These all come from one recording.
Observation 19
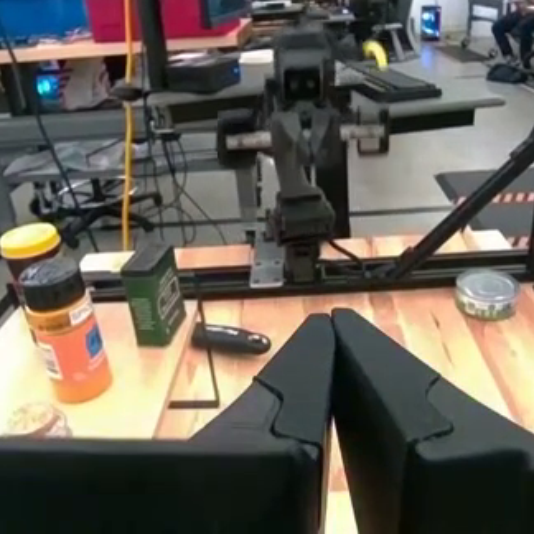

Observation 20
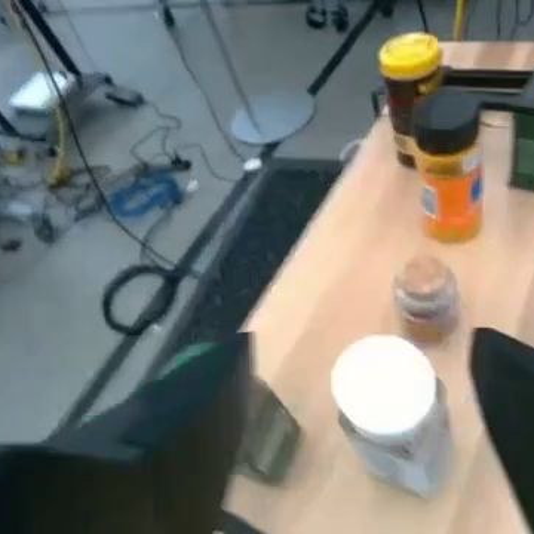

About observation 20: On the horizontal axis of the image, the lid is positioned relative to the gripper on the right.
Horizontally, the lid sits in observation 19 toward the left.
